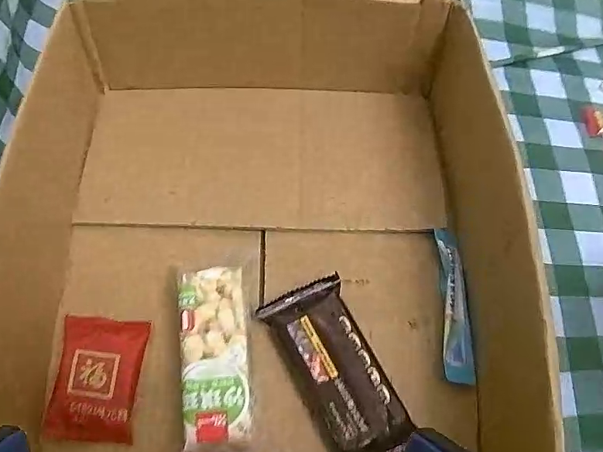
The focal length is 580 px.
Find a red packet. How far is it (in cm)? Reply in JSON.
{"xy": [102, 354], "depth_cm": 33.8}
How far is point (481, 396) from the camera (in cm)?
30.9
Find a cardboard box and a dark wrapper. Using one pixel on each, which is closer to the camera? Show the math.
Cardboard box: pixel (291, 133), depth ~ 41.3 cm
Dark wrapper: pixel (364, 423), depth ~ 30.3 cm
Depths: 30.3 < 41.3
Closer: dark wrapper
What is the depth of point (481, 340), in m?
0.31
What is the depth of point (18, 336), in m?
0.31
